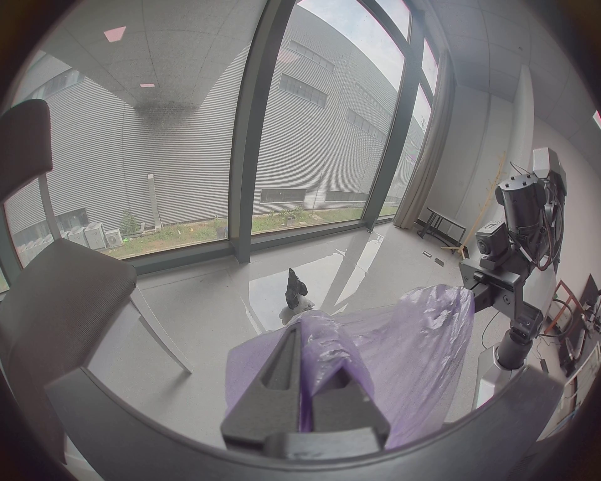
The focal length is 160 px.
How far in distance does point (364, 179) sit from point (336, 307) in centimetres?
119.6

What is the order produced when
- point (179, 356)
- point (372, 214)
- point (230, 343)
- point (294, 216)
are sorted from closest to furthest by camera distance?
point (179, 356) < point (230, 343) < point (294, 216) < point (372, 214)

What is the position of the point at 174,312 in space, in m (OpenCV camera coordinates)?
(-0.518, 0.292, 0.525)

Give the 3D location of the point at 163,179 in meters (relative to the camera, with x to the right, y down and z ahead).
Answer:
(-0.605, -0.267, 0.550)

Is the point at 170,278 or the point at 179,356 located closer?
the point at 179,356

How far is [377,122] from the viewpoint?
113.7 cm

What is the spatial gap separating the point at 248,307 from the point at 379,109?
1.716 metres

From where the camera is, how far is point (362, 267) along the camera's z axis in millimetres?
1085

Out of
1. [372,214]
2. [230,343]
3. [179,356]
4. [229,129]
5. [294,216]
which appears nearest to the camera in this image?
[179,356]

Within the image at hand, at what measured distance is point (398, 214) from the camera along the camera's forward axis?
206.1 centimetres

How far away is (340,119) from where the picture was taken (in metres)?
0.923

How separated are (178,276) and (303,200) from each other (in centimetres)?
88.2

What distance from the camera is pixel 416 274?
3.789 ft

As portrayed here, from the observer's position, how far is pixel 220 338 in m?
0.503

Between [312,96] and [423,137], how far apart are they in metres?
1.902

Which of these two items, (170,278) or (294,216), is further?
(294,216)

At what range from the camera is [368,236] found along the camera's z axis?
157.0 cm

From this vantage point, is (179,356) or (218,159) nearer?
(179,356)

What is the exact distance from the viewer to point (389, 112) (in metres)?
1.152

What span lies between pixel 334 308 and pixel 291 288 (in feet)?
0.834

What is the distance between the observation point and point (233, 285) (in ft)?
2.403

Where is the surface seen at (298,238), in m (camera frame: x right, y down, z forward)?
(-0.021, -0.019, 1.173)

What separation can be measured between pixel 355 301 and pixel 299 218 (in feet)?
2.218
